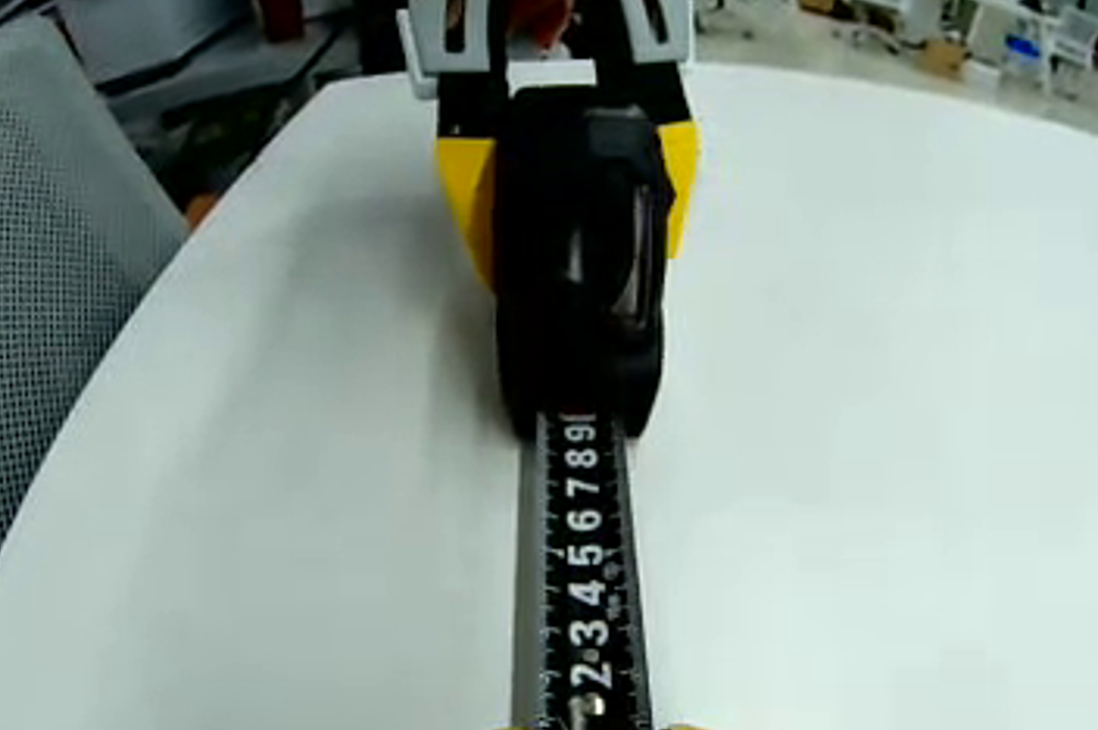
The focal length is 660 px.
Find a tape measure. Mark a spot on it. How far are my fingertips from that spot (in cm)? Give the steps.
Where the fingertips would meet: pixel (617, 704), depth ≈ 12.5 cm
Tape measure: pixel (594, 700), depth ≈ 12.0 cm
Ahead = object depth - fingertip depth = 12.0 - 12.5 = -0.5 cm
Right of the fingertips ≈ -0.5 cm
Down from the fingertips ≈ -0.4 cm
Distance = sqrt(ahead^2 + right^2 + down^2) = sqrt((-0.5)^2 + (-0.5)^2 + (-0.4)^2) = 0.8 cm
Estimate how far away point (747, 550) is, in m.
0.166
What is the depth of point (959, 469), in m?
0.186
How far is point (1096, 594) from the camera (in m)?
0.147
